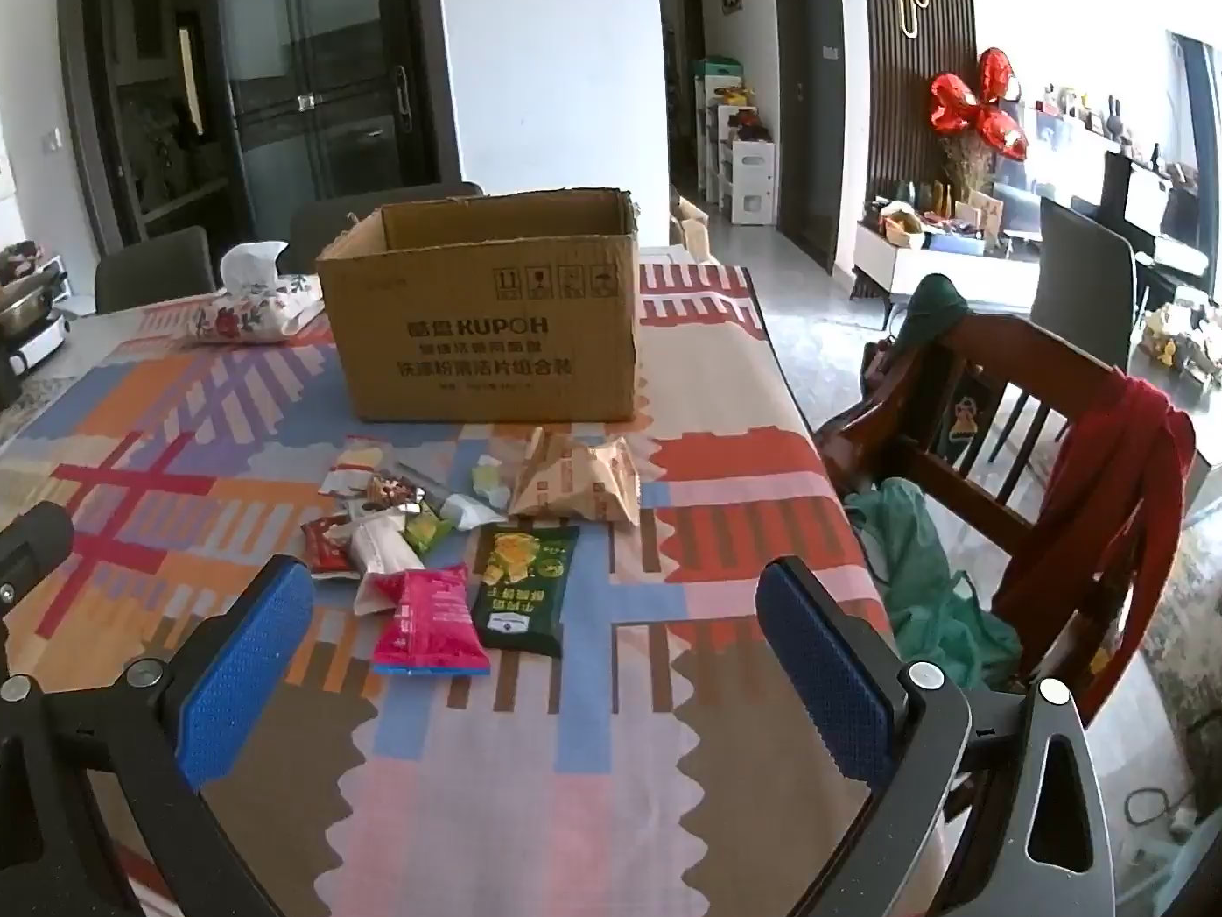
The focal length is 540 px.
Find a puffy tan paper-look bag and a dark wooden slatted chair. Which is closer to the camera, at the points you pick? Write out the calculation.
Puffy tan paper-look bag: pixel (580, 481), depth ~ 32.1 cm
Dark wooden slatted chair: pixel (993, 408), depth ~ 40.5 cm
Depths: 32.1 < 40.5
Answer: puffy tan paper-look bag
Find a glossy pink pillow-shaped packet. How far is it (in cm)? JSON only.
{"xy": [430, 621], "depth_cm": 24.4}
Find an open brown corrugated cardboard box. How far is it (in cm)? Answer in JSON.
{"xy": [484, 329], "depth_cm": 37.6}
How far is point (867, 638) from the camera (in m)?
0.071
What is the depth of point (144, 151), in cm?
217.0
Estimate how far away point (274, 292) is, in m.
0.603
